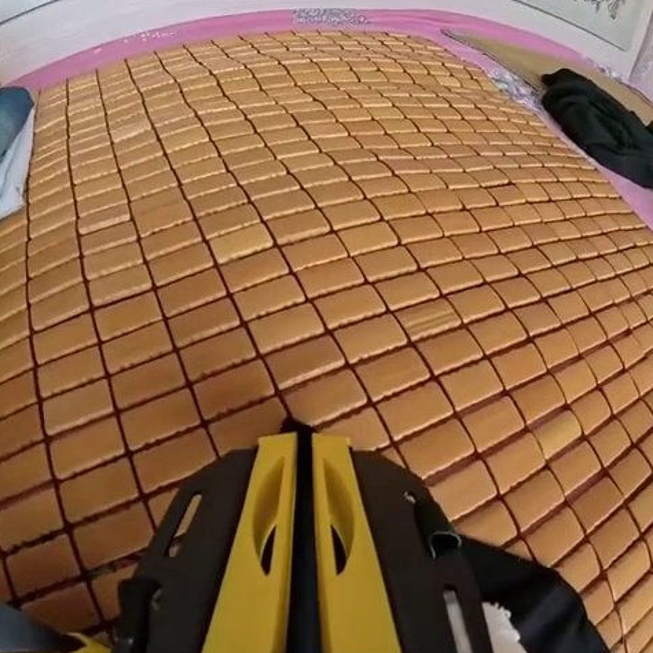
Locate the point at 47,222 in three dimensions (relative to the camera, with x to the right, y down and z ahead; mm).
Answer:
(-232, -105, 282)

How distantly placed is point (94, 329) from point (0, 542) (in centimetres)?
14.4

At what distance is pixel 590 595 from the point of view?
16.9 centimetres

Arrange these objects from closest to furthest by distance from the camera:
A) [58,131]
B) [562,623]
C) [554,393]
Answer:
[562,623] → [554,393] → [58,131]

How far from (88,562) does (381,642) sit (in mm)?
176

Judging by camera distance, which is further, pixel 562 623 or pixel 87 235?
pixel 87 235

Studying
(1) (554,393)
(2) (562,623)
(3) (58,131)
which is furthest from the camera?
(3) (58,131)

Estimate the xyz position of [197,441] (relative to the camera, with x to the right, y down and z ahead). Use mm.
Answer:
(-70, 60, 195)

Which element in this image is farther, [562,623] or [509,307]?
[509,307]

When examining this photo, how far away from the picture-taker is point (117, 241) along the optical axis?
27.2 cm

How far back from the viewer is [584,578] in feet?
0.576

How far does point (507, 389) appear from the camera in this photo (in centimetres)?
24.4

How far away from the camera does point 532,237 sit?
347mm

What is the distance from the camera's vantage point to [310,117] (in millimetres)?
400

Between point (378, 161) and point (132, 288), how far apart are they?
0.821ft

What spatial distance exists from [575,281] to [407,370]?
209 millimetres

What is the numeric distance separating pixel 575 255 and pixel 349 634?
1.324ft

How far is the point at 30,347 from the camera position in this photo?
21.4 centimetres

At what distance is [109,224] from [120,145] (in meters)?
0.127

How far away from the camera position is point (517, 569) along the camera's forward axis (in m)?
0.175

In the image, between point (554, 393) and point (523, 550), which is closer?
point (523, 550)

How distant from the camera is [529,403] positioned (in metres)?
0.240

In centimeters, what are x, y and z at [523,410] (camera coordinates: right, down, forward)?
(13.1, 4.9, 23.6)
